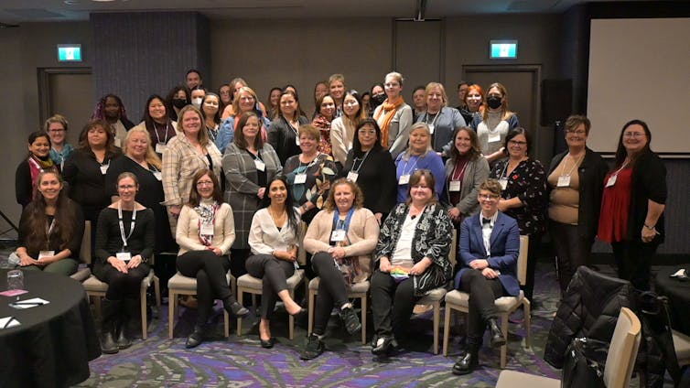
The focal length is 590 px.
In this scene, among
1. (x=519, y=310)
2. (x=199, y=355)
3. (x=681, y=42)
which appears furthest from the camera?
(x=681, y=42)

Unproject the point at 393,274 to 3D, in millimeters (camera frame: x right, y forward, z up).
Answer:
(322, 3953, -543)

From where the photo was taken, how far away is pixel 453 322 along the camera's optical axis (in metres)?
4.48

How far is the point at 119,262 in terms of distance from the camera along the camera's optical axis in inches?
160

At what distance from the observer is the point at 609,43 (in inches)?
253

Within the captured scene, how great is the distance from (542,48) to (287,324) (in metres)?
4.82

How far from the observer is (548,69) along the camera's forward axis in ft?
23.7

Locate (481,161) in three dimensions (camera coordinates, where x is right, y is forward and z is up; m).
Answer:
(1.04, 4.49, 0.25)

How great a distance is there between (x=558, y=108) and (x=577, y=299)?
13.5 feet

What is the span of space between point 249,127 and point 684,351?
3.19m

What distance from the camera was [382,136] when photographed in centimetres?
489

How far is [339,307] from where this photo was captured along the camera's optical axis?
3.91m

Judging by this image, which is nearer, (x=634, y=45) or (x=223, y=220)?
(x=223, y=220)

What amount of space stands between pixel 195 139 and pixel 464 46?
13.3ft

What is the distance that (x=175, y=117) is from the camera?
5234 mm

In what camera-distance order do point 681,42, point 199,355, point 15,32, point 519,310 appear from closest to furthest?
point 199,355
point 519,310
point 681,42
point 15,32

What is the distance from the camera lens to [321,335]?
395cm

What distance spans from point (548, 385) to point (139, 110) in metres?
6.30

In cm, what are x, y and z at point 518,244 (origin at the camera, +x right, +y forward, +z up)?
(113, 385, -33)

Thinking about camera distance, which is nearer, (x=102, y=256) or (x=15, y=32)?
(x=102, y=256)

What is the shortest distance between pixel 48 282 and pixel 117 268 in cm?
84

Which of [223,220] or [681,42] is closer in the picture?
[223,220]

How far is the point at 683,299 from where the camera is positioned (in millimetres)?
2977
